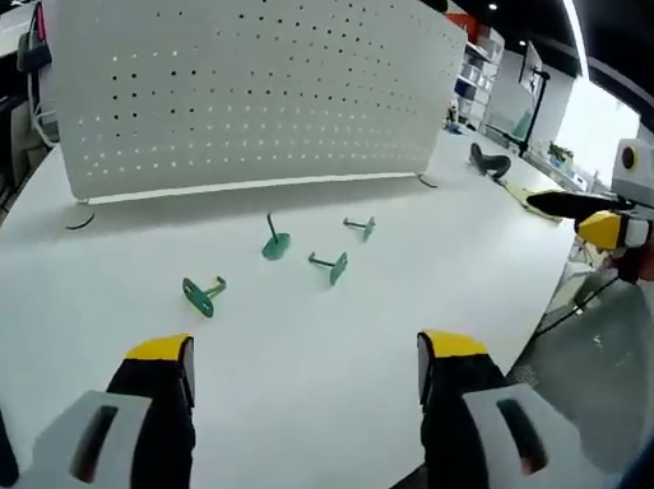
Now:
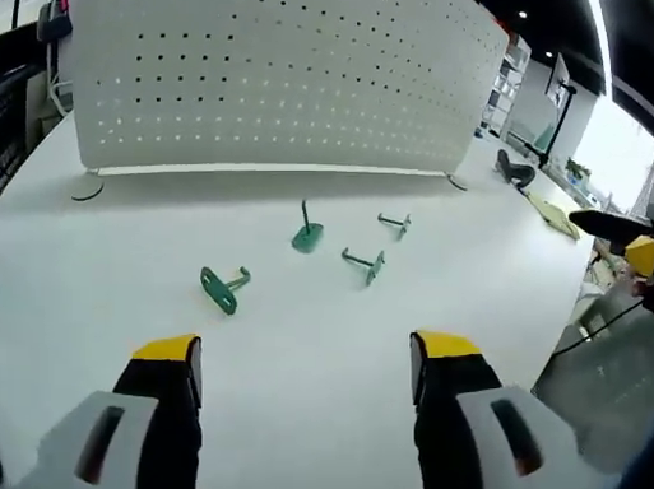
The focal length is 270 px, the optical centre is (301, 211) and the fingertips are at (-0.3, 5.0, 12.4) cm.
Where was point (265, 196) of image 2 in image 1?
[236, 213]
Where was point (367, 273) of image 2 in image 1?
[330, 273]
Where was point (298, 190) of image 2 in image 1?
[267, 204]
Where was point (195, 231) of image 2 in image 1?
[175, 248]
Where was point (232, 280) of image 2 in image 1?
[209, 288]
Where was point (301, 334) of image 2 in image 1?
[272, 331]
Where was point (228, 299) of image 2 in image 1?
[207, 305]
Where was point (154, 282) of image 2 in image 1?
[142, 294]
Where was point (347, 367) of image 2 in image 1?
[317, 359]
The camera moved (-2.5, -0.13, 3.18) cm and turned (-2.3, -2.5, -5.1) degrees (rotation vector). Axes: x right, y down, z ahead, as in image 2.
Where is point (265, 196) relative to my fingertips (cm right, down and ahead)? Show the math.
Same point in image 1: (236, 213)
Lens distortion: too large to triangulate
Depth by eye ≈ 33.4 cm
Right of the camera = (x - centre x) * depth / focal length = (265 - 301) * 33.4 / 270 = -4.5 cm
Down from the camera = (y - centre y) * depth / focal length = (196 - 211) * 33.4 / 270 = -1.9 cm
Offset = (right, down, depth) - fingertips = (-4.5, -1.9, 33.4) - (-0.3, 5.0, 12.4) = (-4.2, -6.9, 21.0) cm
Between the fingers? no
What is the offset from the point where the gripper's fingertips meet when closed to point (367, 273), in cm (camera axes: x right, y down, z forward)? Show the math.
Same point in image 1: (330, 273)
Lens distortion: small
With the camera's turn undone = (330, 273) rotated by (2.3, 2.5, 5.1) degrees = (337, 265)
Disparity in x = 337 - 367 = -30 px
Pixels from centre = 337 - 301 = 36 px
Depth = (focal length * move right - pixels from centre * move ahead) / disparity = (270 * (-2.5) - 36 * 3.18) / (-30) = (-675 - 114.48) / (-30) = -789.48 / (-30) = 26.3 cm
Right of the camera ≈ 6.7 cm
Down from the camera ≈ 6.3 cm
Offset = (right, down, depth) - fingertips = (6.7, 6.3, 26.3) - (-0.3, 5.0, 12.4) = (7.0, 1.3, 13.9) cm
Between the fingers? no
